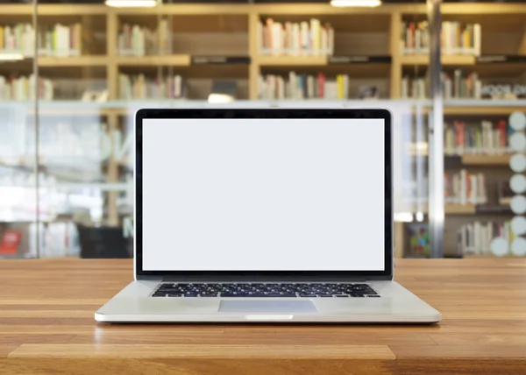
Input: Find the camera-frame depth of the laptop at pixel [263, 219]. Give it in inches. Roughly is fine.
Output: 47 inches
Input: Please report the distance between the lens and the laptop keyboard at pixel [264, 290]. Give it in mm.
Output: 1128 millimetres
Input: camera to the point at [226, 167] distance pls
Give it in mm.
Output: 1185 millimetres
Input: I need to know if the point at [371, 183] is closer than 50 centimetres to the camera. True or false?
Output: false
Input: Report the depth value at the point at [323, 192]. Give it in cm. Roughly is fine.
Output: 118 centimetres
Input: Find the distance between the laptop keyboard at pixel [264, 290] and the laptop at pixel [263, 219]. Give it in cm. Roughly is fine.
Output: 10 centimetres
